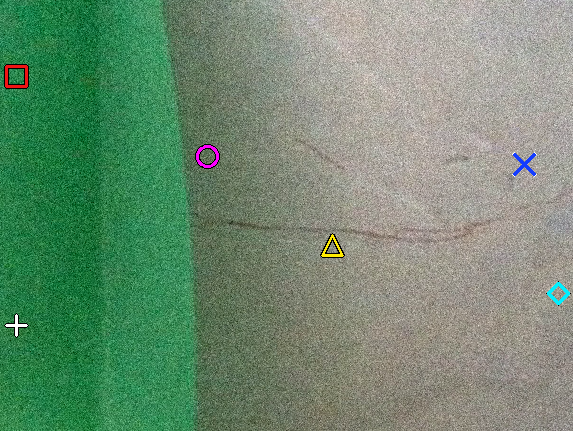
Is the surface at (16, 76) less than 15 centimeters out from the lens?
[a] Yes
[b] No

a

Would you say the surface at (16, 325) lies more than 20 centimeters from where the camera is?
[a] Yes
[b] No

b

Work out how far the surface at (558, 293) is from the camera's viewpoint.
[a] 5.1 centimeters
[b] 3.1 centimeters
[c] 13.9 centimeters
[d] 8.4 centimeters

d

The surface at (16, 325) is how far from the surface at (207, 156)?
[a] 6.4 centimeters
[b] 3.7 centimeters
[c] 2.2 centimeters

b

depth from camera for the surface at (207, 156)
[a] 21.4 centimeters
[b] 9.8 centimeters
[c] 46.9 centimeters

b

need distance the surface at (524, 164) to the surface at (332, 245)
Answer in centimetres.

2.4 centimeters

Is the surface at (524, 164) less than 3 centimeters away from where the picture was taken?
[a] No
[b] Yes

a

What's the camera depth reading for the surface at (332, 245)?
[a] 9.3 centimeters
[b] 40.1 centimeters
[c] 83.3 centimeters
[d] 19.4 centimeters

a

